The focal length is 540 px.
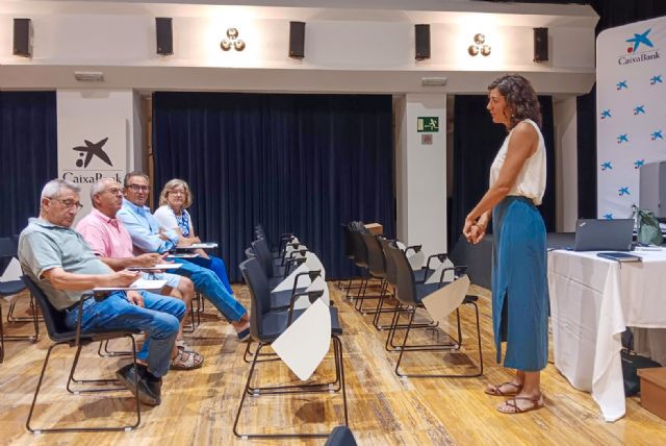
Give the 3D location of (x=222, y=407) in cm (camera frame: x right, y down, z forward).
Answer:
(-56, 94, 272)

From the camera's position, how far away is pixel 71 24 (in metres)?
5.81

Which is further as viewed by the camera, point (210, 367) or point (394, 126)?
point (394, 126)

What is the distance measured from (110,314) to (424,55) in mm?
4784

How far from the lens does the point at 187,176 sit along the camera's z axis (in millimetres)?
6914

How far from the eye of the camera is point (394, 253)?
340 centimetres

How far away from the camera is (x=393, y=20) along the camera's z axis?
20.1 feet

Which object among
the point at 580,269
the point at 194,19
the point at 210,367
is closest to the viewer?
the point at 580,269

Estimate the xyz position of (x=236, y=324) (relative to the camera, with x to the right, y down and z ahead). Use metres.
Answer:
(-0.66, 0.70, 3.68)

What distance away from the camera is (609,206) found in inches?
241

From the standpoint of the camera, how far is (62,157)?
625 cm

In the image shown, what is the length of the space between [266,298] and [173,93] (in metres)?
4.73

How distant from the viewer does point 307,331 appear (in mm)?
2238

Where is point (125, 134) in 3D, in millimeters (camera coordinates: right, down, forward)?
(-2449, -1037, 6312)

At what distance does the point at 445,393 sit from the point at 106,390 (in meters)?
1.88

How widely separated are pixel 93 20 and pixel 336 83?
9.10 ft

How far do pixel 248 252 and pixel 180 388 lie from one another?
33.5 inches

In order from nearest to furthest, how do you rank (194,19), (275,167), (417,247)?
(417,247) < (194,19) < (275,167)

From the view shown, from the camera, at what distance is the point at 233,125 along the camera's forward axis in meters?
6.96

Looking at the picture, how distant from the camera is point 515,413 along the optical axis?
254 cm

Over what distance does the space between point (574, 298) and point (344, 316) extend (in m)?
2.46

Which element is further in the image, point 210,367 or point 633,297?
point 210,367

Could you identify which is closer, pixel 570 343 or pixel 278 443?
pixel 278 443
